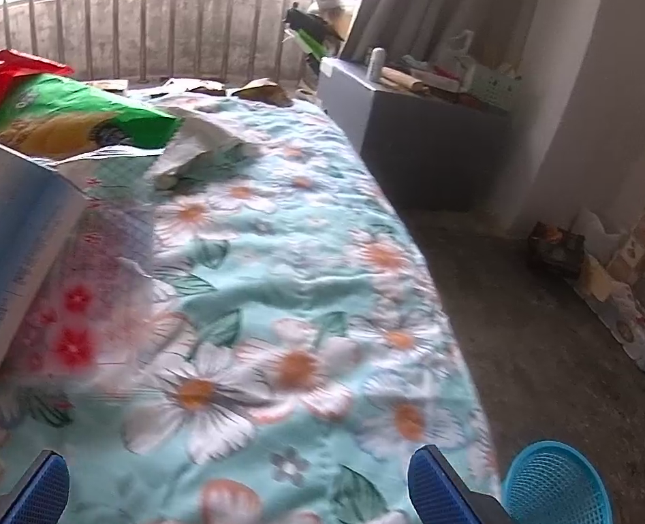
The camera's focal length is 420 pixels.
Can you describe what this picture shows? A bed with a floral cover has packages lying on it, with a grey cabinet and a cluttered concrete floor beside it, and two gripper fingers show at the bottom edge.
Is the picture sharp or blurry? Somewhat soft and blurry.
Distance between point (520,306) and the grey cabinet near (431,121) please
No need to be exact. 2 ft
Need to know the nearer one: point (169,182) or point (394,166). point (169,182)
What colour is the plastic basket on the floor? The basket is blue.
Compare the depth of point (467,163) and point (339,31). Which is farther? point (339,31)
